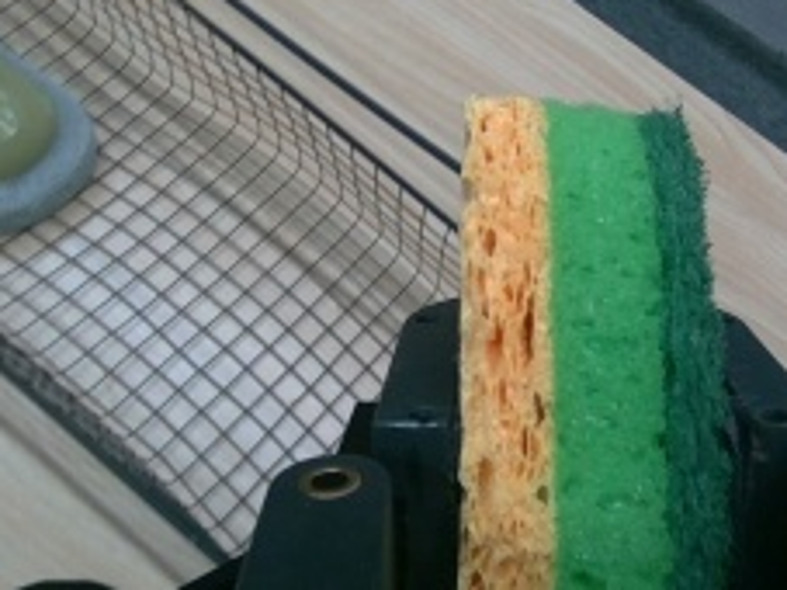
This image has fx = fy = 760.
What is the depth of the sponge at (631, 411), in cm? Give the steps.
Actual size ≈ 2.6 cm
Edges: (462, 411), (726, 411)
Apparent size = 726 − 462 = 264 px
Distance = focal length × actual size ÷ apparent size = 760 × 2.6 ÷ 264 = 7.5 cm
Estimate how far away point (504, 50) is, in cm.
43.5
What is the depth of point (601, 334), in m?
0.07
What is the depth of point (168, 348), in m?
0.32
